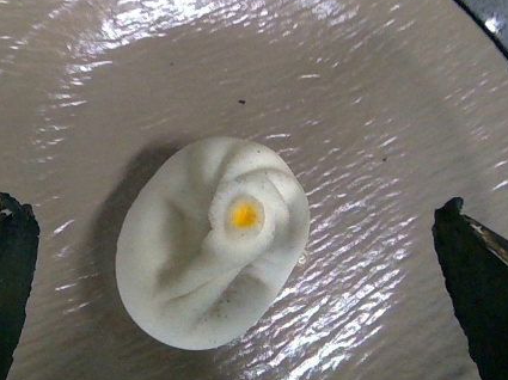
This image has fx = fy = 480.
Side to side, the width of the cream-white bun @ 213,241 is about 44 mm.
The distance from the camera to the cream-white bun @ 213,241 is 110 mm.
